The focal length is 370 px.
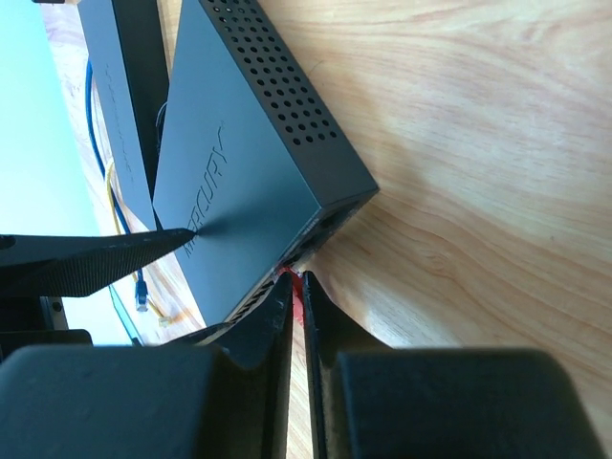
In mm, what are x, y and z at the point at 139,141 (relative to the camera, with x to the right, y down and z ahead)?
(-107, -57, 242)

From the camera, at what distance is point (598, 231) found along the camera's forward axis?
0.075 meters

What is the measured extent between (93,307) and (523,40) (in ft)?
3.226

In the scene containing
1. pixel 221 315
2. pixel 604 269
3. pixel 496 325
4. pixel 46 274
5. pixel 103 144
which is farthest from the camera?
pixel 103 144

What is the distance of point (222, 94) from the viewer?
5.23 inches

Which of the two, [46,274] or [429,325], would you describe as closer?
[429,325]

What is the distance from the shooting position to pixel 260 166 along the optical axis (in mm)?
126

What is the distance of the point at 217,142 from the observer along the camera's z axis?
148 mm

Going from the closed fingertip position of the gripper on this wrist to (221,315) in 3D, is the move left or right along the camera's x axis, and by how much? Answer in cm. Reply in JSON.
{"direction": "left", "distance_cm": 4.3}

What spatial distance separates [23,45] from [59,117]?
0.123 meters

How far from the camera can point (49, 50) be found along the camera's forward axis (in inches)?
25.41

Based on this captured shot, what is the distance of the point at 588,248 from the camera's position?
7.7 centimetres

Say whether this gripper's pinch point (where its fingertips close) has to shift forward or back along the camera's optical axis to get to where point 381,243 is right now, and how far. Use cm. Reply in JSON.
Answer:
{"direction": "back", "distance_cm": 2.3}

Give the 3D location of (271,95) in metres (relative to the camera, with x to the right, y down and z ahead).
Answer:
(-0.010, -0.043, 0.119)

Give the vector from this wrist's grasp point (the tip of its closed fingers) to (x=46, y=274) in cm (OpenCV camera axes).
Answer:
(-11.2, 0.1, 1.3)

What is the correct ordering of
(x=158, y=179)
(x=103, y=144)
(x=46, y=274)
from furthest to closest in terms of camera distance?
(x=103, y=144) → (x=158, y=179) → (x=46, y=274)

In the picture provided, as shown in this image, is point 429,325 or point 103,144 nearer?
point 429,325

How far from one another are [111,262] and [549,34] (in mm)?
188

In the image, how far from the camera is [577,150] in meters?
0.074

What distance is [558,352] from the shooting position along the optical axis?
88mm

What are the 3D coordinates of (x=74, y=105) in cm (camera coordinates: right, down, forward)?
(-36.1, -19.4, 58.0)

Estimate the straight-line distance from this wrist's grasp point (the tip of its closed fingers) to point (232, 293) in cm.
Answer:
4.7

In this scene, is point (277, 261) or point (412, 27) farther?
point (277, 261)

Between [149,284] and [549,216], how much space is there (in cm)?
48.0

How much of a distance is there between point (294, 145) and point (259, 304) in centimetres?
4.8

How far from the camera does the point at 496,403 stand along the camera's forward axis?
0.031m
